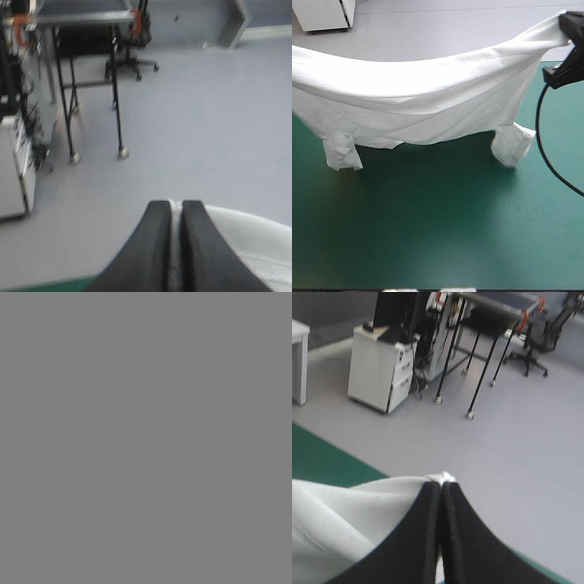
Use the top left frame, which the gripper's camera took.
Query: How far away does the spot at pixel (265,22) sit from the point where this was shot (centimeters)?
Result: 365.5 centimeters
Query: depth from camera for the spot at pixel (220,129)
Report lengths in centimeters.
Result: 246.3 centimeters
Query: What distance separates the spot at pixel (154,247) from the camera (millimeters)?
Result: 88 millimeters
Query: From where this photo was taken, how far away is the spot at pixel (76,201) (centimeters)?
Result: 197.4 centimeters
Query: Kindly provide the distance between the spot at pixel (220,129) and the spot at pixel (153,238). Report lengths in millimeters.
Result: 2423 millimeters
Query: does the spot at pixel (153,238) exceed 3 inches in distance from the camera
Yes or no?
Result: Yes
